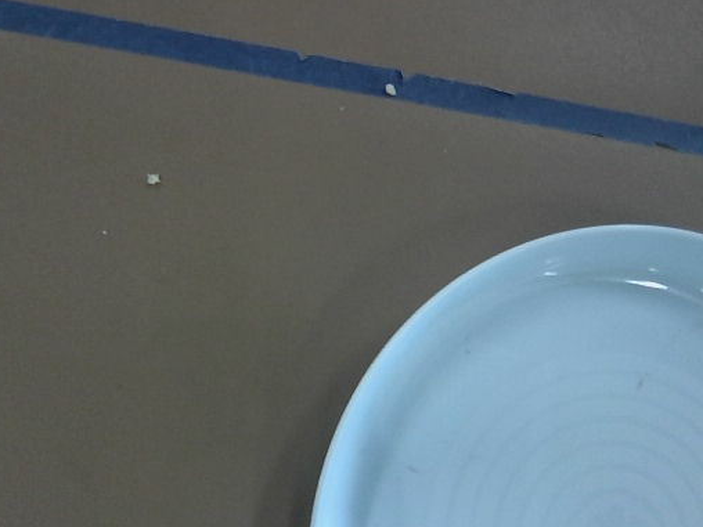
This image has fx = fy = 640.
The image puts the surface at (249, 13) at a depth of 19.9 cm.
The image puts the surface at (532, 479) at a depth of 18.4 cm.
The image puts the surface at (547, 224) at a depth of 20.5 cm.
